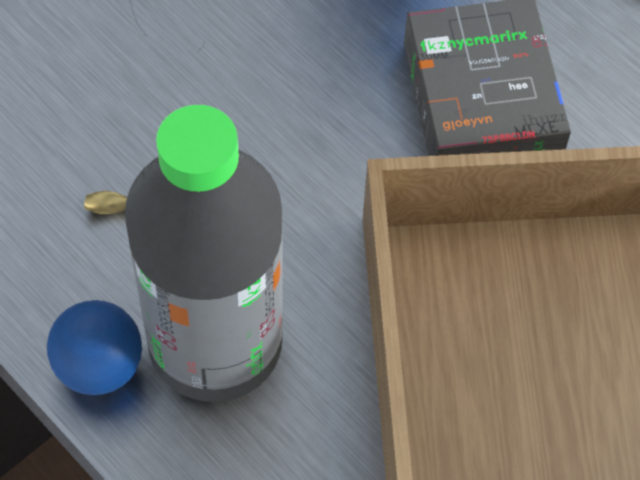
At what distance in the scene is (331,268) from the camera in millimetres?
786

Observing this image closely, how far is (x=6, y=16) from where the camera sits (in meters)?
0.85

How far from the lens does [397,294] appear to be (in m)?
0.78

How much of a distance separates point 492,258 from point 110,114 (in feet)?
0.67

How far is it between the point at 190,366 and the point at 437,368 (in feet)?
0.39

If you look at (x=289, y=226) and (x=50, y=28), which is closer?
(x=289, y=226)

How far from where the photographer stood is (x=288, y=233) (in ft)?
2.61

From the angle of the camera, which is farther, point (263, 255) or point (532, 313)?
point (532, 313)

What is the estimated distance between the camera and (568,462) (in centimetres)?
73.9

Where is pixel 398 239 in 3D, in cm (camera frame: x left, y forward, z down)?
(-3.8, 79.1, 0.0)

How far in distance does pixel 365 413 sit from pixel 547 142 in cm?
16.2

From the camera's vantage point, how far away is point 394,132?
32.40 inches

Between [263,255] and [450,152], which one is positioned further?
[450,152]

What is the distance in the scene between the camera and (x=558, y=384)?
757 millimetres

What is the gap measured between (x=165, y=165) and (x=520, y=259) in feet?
0.78

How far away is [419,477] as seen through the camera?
0.73m

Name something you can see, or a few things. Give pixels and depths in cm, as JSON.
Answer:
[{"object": "ball", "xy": [94, 347], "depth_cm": 72.0}, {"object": "box", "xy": [485, 79], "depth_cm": 80.4}]

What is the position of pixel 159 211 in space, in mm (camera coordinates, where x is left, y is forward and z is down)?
(62, 632, -11)
